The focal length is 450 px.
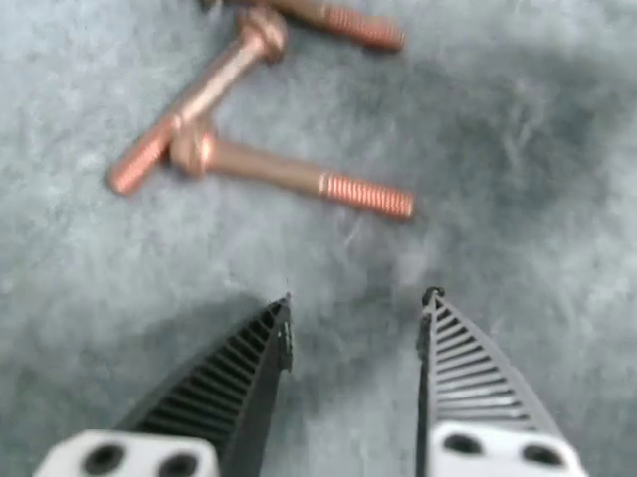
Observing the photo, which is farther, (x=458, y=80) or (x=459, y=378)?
(x=458, y=80)

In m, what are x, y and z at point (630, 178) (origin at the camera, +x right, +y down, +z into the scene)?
(0.097, -0.018, 0.141)

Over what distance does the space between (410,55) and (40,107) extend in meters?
0.123

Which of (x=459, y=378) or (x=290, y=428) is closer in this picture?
(x=459, y=378)

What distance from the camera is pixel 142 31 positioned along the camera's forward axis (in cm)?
15.3

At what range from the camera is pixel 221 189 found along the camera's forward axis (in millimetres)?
142

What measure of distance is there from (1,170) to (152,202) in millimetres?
49

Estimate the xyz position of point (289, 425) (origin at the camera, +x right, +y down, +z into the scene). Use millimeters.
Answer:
(-9, 54, 129)

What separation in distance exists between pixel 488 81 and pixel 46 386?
16.5 cm

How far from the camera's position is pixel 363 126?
0.481 feet

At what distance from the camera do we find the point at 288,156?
5.68 inches

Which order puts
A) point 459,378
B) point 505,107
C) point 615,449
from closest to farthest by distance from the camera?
point 459,378 < point 615,449 < point 505,107

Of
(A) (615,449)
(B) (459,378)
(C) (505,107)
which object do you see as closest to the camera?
(B) (459,378)

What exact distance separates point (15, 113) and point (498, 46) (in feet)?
0.529

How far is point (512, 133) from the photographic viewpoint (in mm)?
145

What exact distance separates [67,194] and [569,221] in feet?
0.509

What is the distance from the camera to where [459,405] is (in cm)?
8.4

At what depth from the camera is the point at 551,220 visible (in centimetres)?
13.8

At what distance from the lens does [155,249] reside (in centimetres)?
13.7

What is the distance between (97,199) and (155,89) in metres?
0.041

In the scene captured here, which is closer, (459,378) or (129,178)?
(459,378)

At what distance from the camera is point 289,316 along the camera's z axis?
126 millimetres

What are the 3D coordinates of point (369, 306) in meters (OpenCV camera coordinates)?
(0.015, 0.021, 0.134)
